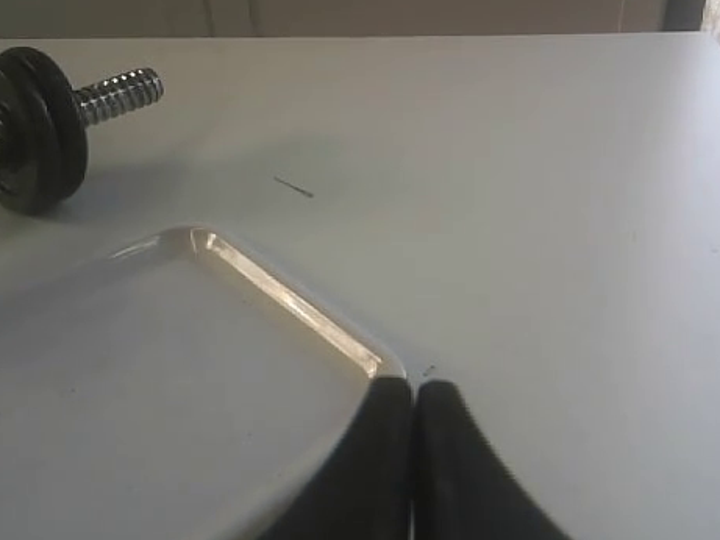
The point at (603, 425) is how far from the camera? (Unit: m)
0.321 meters
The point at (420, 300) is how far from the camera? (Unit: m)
0.393 meters
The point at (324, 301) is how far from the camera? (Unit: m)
0.389 meters
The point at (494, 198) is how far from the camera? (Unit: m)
0.465 meters
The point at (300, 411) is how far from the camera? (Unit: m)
0.340 meters
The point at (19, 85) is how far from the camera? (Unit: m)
0.423 meters
